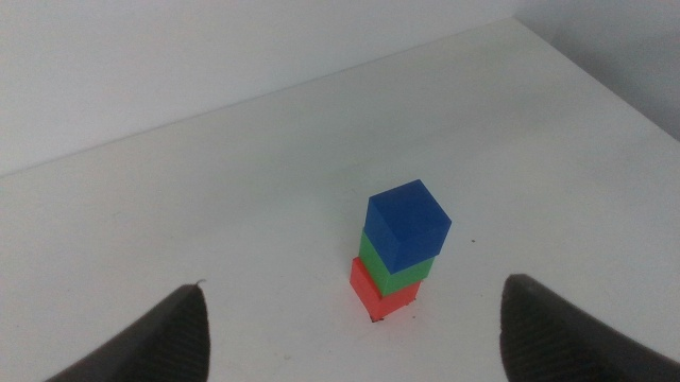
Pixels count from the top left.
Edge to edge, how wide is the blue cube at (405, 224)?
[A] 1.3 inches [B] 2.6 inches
B

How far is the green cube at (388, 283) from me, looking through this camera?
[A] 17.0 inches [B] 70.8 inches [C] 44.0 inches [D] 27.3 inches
A

